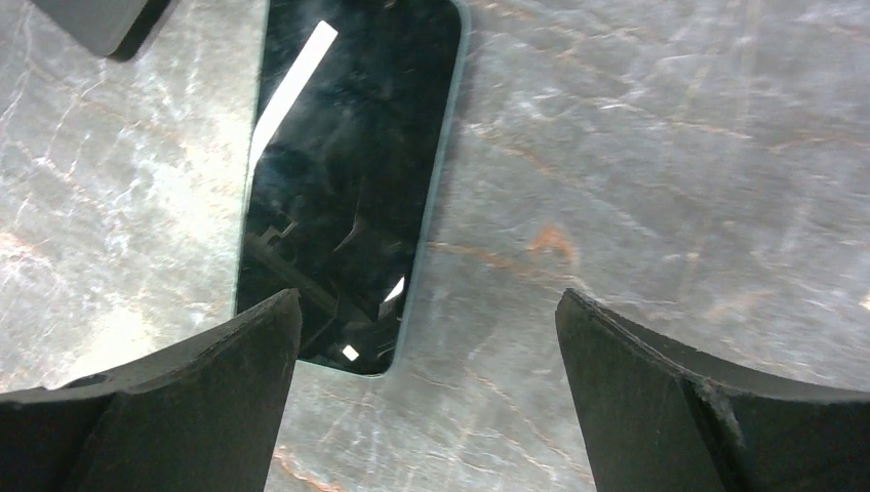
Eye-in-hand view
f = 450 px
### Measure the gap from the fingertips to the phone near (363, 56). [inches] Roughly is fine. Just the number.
4

